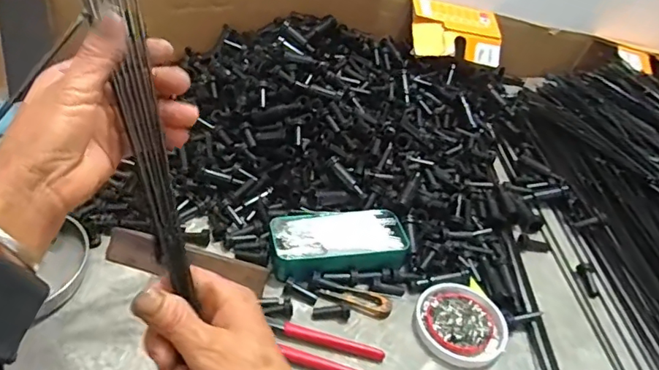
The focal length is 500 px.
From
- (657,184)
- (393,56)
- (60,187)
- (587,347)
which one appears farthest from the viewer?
(393,56)

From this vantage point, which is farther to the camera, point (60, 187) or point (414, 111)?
point (414, 111)

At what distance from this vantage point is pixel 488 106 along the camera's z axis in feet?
2.955

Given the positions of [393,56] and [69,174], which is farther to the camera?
[393,56]

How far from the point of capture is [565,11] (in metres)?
1.028

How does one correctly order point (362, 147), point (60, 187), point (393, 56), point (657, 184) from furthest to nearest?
point (393, 56)
point (657, 184)
point (362, 147)
point (60, 187)

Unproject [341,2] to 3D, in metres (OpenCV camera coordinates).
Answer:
(0.019, -0.311, 0.845)

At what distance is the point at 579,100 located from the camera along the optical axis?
894 millimetres

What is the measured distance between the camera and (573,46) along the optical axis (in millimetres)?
1048

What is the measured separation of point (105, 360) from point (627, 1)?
1.080 m

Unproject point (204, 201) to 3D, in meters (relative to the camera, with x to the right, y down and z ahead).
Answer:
(-0.160, 0.021, 0.628)

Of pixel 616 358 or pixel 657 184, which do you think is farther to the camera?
pixel 657 184

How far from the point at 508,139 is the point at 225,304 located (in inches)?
25.58

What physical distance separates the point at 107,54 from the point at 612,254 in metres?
0.656

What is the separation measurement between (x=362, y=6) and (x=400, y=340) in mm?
564

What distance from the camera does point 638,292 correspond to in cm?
64.0

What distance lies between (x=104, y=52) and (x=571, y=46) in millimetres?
999

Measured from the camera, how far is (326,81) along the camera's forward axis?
71.7 cm

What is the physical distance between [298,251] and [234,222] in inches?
3.80

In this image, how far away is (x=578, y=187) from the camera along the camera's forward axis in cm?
76.9

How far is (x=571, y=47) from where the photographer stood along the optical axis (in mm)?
1048

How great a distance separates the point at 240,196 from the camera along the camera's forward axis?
0.636 meters

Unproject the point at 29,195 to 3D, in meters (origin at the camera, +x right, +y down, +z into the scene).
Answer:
(-0.173, 0.006, 0.275)
